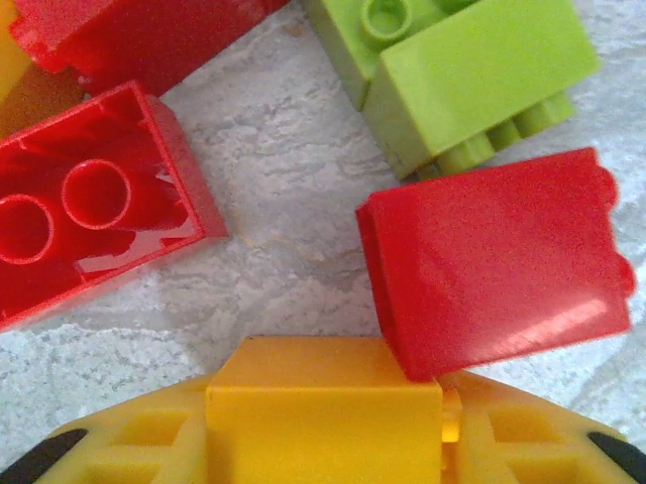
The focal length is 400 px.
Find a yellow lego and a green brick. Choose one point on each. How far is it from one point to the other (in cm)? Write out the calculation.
Yellow lego: pixel (34, 95), depth ~ 7.7 cm
Green brick: pixel (471, 85), depth ~ 6.4 cm
Difference across the image ~ 8.1 cm
Depth difference = 7.7 - 6.4 = 1.3 cm
Distance = sqrt(difference across the image**2 + depth difference**2) = sqrt(8.1**2 + 1.3**2) = 8.2 cm
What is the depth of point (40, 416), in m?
0.095
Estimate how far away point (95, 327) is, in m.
0.095
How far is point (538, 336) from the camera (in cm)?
6.4
